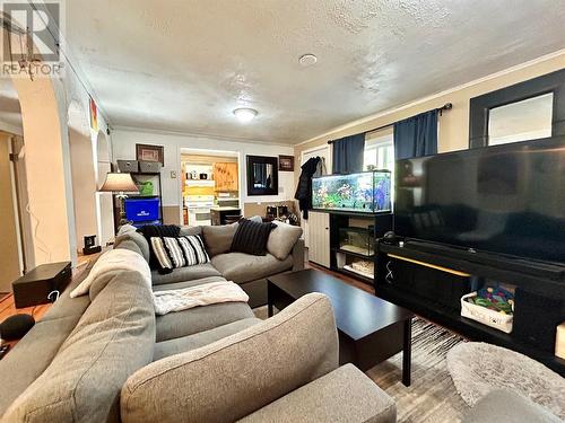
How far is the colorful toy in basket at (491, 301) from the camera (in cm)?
195.1
